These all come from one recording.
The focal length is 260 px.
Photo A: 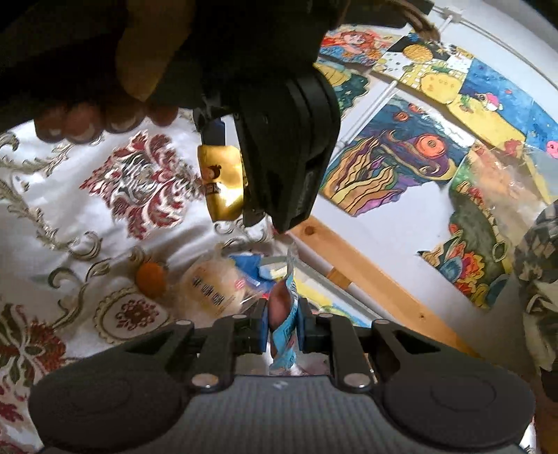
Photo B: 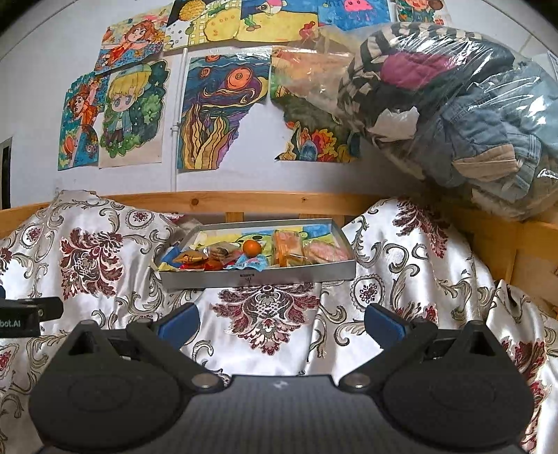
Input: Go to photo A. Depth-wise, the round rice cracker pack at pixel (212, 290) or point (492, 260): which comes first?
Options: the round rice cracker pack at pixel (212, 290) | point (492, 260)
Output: the round rice cracker pack at pixel (212, 290)
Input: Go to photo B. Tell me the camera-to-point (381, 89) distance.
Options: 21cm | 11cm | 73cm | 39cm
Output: 39cm
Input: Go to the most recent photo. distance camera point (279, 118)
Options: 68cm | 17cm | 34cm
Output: 68cm
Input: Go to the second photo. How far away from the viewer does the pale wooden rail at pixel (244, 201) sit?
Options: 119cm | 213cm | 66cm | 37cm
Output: 66cm
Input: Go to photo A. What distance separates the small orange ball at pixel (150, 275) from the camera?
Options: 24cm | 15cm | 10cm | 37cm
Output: 24cm
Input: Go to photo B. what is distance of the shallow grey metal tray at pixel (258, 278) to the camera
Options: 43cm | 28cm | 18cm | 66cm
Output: 43cm
